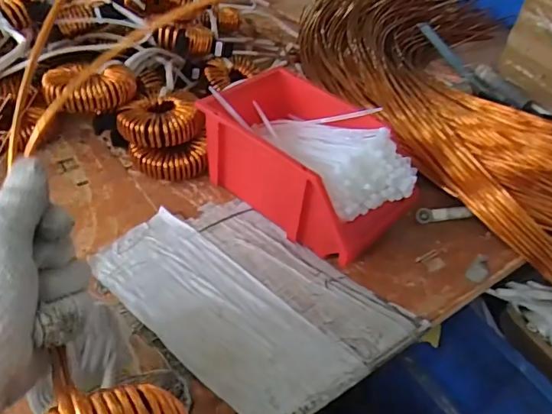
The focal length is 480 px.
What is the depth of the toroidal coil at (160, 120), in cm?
63.7
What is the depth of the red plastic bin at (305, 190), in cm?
60.8
